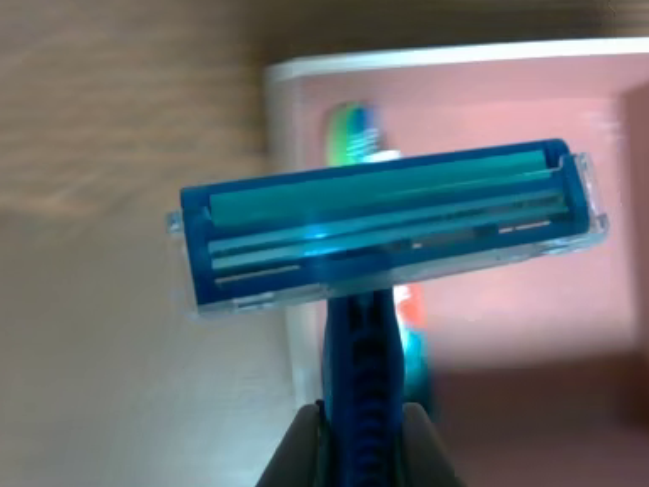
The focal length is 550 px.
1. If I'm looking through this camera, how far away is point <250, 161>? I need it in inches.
approximately 11.5 in
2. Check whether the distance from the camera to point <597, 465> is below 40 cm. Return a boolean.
true
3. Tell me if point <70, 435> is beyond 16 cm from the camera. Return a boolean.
true
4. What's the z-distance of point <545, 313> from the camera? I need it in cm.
approximately 30.1 cm
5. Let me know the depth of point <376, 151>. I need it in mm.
approximately 284 mm
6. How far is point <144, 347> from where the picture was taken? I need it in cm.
approximately 29.1 cm
